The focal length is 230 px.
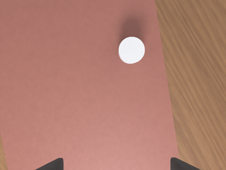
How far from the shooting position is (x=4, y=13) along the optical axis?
0.40 m

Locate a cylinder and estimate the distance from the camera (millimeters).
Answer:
(131, 50), 356 millimeters

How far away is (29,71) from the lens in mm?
403

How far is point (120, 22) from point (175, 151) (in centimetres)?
24.8

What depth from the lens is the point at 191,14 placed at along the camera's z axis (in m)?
0.39

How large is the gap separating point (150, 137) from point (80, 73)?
167 millimetres

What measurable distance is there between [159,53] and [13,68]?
25.7 cm

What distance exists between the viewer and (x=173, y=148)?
408mm

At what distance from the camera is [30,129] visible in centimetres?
41.0

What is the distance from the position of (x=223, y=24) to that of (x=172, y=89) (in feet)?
0.46

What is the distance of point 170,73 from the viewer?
0.40 metres

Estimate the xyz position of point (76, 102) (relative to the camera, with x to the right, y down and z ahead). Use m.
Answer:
(-0.066, 0.030, 0.405)

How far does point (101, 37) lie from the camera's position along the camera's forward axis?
15.60 inches

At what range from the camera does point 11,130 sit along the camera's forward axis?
411 mm

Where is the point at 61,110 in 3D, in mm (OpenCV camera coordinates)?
(-92, 46, 407)
